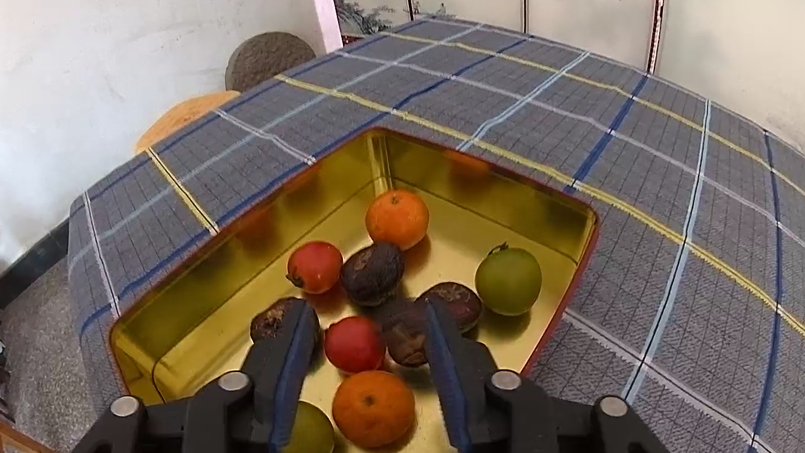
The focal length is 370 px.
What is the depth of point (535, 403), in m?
0.063
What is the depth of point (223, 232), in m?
0.213
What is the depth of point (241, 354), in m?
0.203
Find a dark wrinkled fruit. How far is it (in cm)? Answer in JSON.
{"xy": [371, 273], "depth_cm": 20.2}
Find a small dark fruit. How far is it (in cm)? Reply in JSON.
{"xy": [401, 319], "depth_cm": 17.4}
